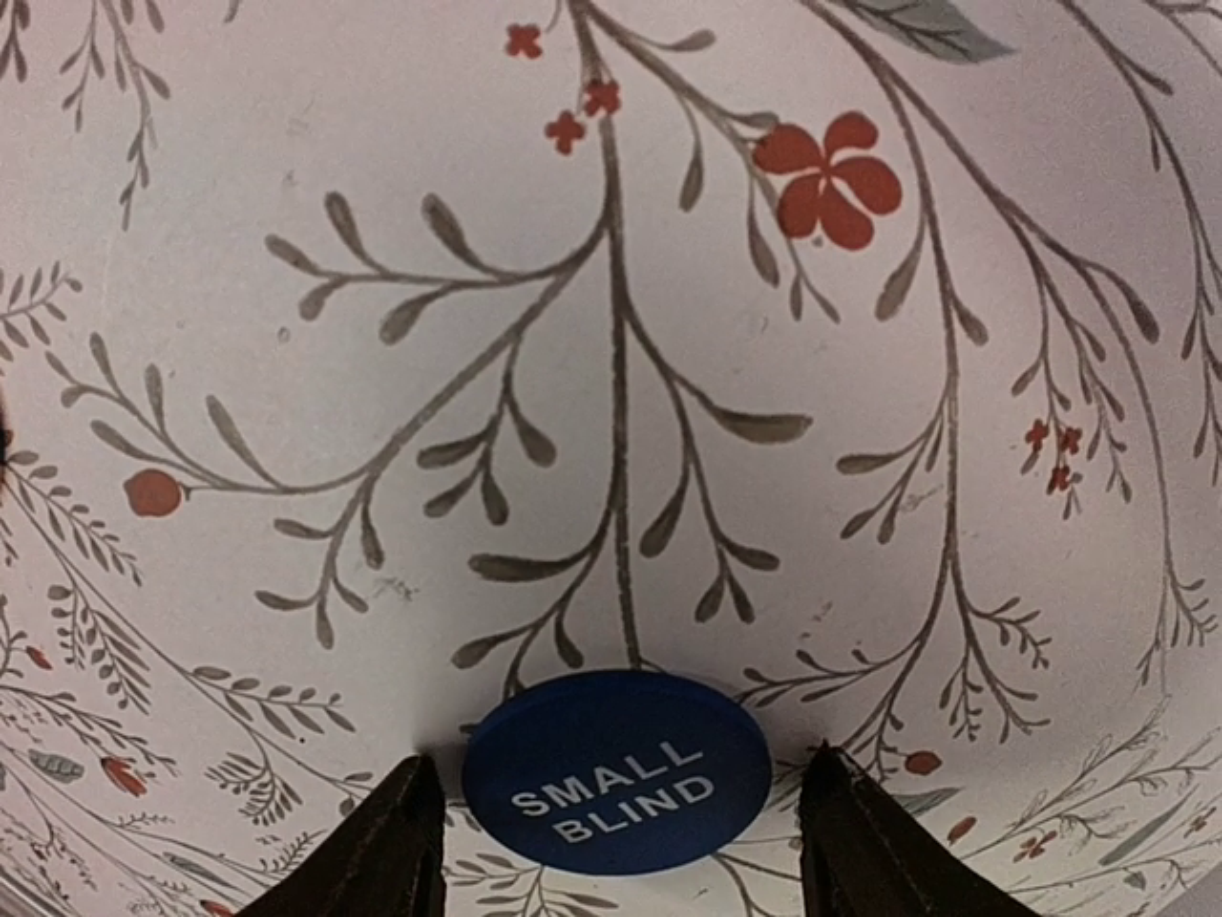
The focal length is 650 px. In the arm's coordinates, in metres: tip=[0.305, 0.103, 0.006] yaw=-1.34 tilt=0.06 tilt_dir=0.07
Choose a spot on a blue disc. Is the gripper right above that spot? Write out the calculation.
Blue disc: pixel (604, 772)
Where the gripper would land: (623, 788)
Offset right in the image ~ -0.003 m
Offset up in the image ~ 0.006 m
Image right, in the arm's axes = (cos(yaw), sin(yaw)) = (cos(-1.34), sin(-1.34)) = (0.229, -0.973)
Image up, in the arm's axes = (-sin(yaw), cos(yaw)) = (0.973, 0.229)
Move = offset right * image right + offset up * image up = -0.003 * (0.229, -0.973) + 0.006 * (0.973, 0.229) = (0.005, 0.004) m
Goal = tip + move = (0.305, 0.103) + (0.005, 0.004) = (0.310, 0.107) m
Distance to move = sqrt(0.005**2 + 0.004**2) = 0.006 m
Lined up (within 0.02 m)? 0.006 < 0.02, so yes
